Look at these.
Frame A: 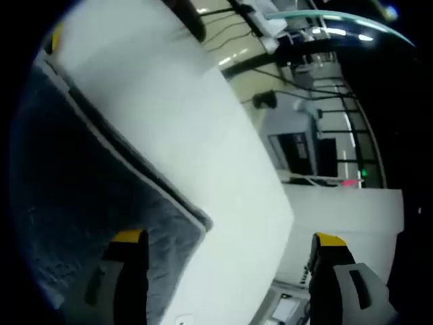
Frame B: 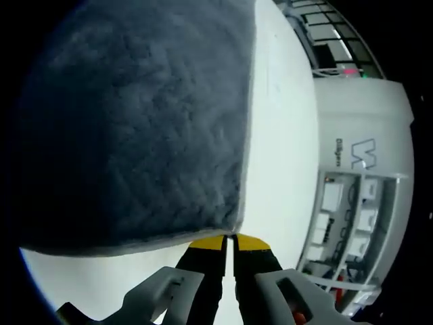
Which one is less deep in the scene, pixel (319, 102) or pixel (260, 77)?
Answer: pixel (260, 77)
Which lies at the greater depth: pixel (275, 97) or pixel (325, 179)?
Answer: pixel (325, 179)
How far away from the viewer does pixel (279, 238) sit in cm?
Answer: 26.2
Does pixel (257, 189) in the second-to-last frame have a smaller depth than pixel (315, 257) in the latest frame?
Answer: yes
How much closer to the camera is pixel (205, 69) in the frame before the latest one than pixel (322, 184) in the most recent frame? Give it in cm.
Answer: 129.9
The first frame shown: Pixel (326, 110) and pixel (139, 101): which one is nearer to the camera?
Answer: pixel (139, 101)
